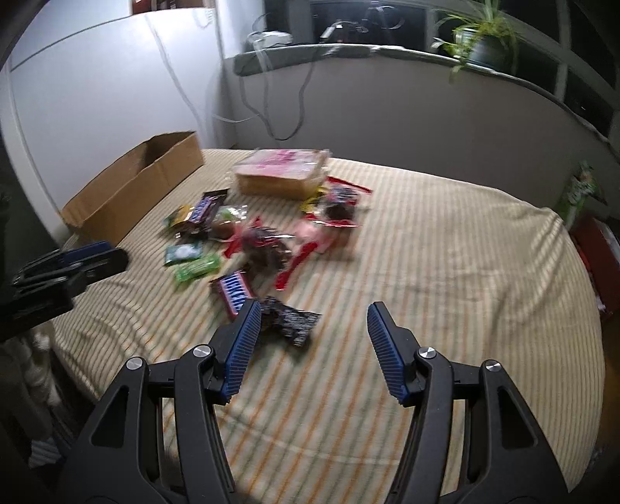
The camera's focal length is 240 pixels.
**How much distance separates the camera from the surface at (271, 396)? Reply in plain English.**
The distance between the lens and the surface at (271, 396) is 13.7 cm.

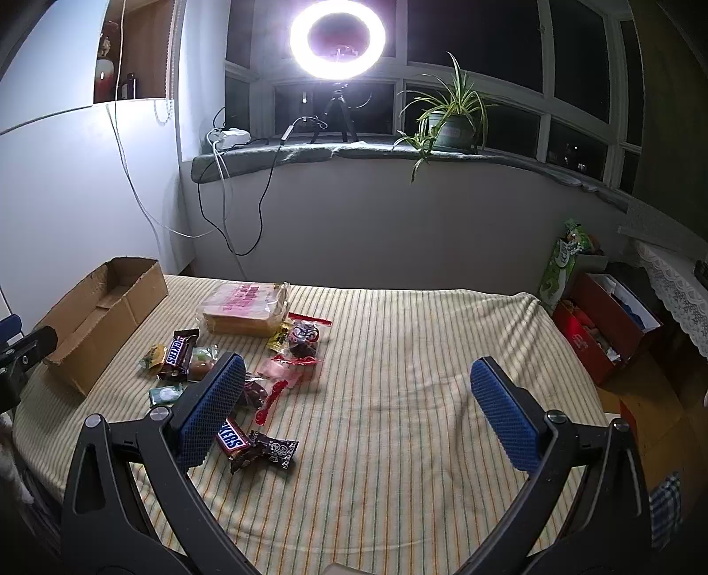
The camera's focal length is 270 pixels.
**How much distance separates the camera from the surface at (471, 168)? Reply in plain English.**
The distance between the lens and the surface at (471, 168) is 62.6 cm.

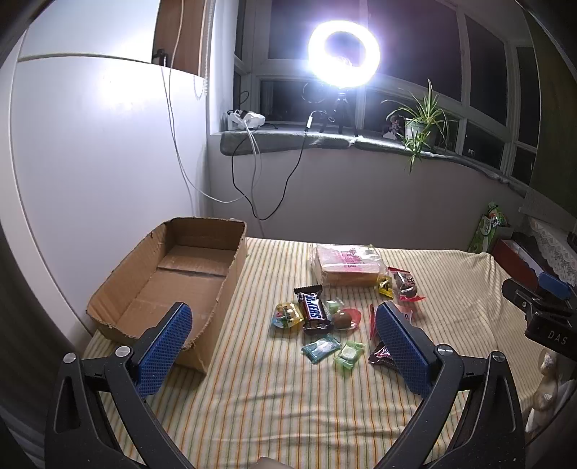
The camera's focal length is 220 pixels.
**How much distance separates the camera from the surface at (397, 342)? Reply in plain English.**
The distance between the lens and the surface at (397, 342) is 7.7 cm.

